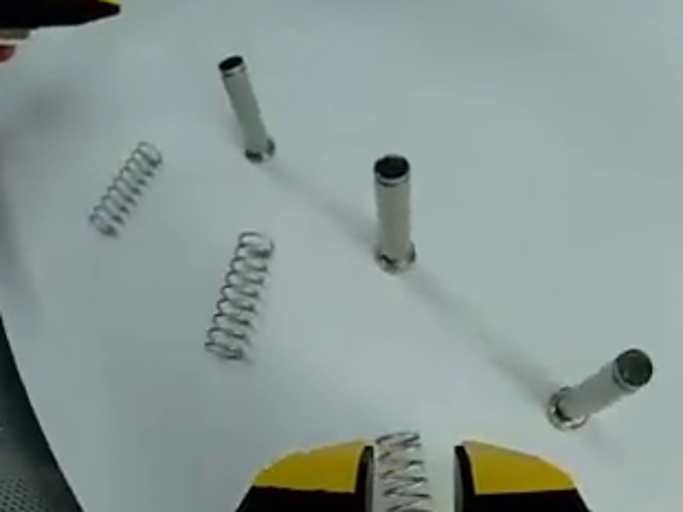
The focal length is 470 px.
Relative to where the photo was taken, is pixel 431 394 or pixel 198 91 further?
pixel 198 91

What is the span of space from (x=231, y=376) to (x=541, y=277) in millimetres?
132

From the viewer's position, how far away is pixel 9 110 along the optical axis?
0.304 m

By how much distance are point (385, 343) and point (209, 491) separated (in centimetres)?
8.9

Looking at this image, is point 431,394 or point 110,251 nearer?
point 431,394

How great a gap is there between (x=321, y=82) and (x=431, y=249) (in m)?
0.128

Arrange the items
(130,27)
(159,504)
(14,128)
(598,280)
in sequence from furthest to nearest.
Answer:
1. (130,27)
2. (14,128)
3. (598,280)
4. (159,504)

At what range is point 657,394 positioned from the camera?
0.147m

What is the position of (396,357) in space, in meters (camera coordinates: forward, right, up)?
(0.172, 0.020, -0.038)

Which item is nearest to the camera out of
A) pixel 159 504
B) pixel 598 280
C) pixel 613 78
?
pixel 159 504

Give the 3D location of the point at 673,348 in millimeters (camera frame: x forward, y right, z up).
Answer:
(155, 136, -40)

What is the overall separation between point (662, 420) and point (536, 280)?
3.14 inches

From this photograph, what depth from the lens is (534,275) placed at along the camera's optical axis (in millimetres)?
181

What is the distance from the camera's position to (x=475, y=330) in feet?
0.568

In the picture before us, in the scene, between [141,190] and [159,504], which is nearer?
[159,504]

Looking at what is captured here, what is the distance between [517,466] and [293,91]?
230mm

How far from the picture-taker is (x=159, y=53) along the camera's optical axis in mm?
301

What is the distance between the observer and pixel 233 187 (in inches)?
8.82

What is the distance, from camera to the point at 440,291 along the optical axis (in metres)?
0.184

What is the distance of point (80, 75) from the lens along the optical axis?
1.005 feet

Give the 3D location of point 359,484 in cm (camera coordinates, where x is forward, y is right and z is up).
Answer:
(8.8, 0.3, -4.7)

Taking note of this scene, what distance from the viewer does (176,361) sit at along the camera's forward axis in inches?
7.13

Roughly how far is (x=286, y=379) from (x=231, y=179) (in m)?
0.106
